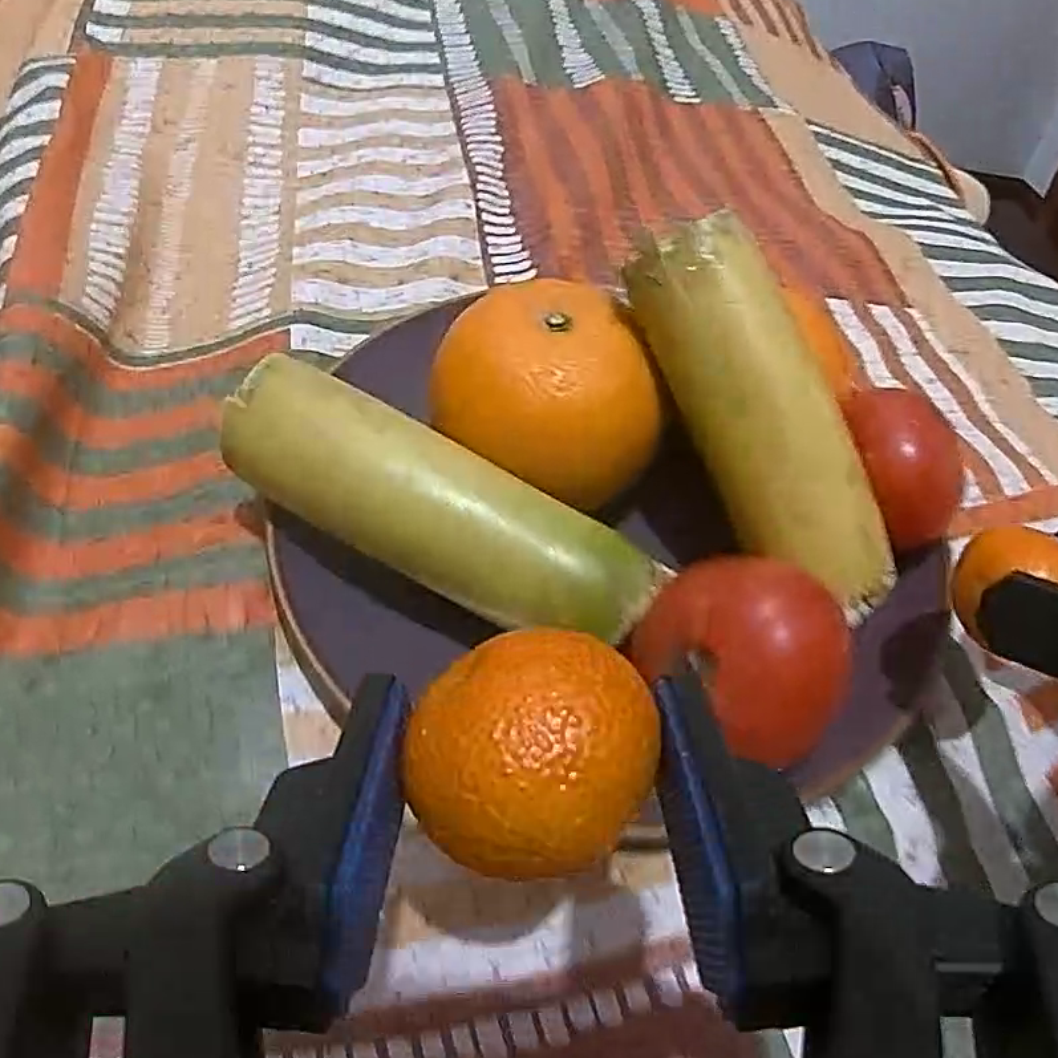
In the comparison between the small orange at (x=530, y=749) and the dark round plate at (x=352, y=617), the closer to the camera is the small orange.
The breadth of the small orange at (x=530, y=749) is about 1.3 inches.
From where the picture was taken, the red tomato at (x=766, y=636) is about 6.1 inches away.
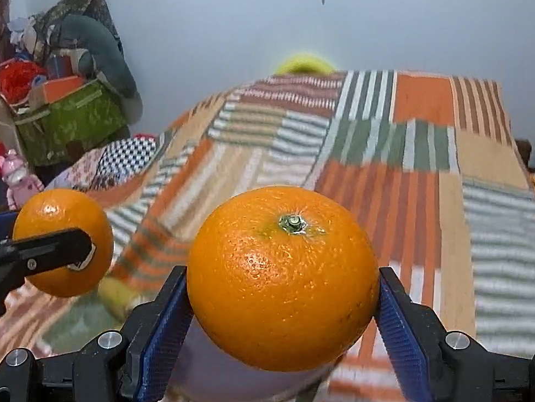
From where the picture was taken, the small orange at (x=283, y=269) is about 3.6 inches away.
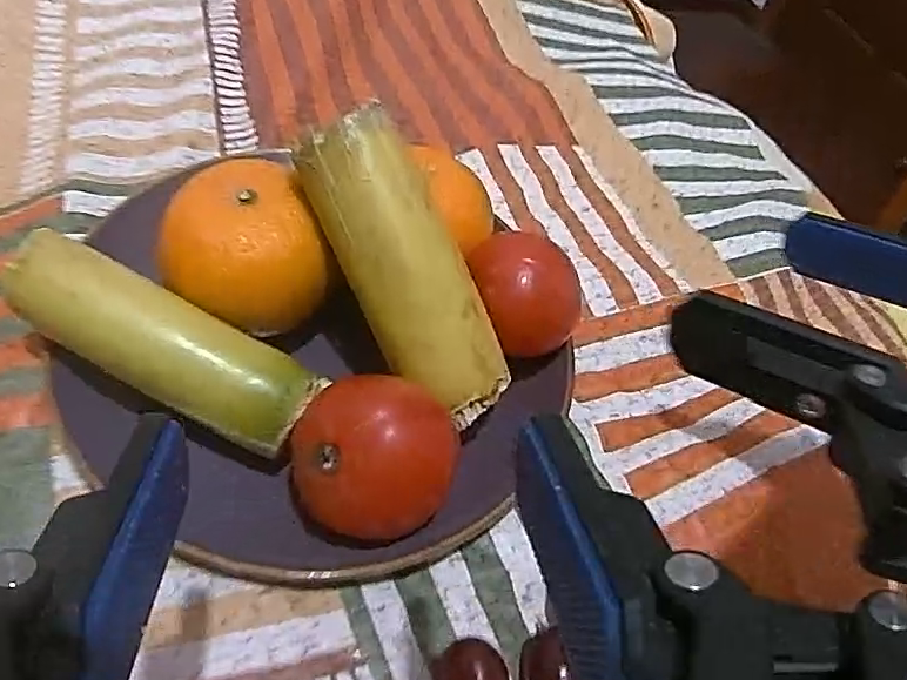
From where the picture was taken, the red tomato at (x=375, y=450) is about 7.6 inches away.
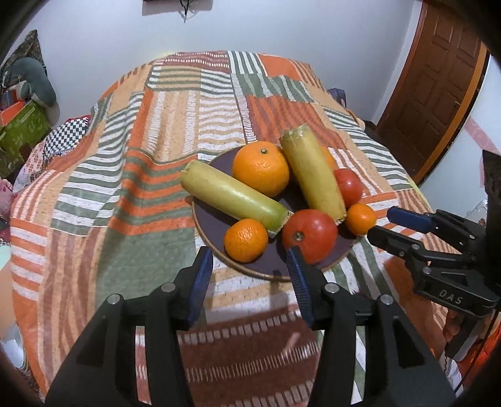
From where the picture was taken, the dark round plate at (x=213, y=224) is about 7.3 inches away.
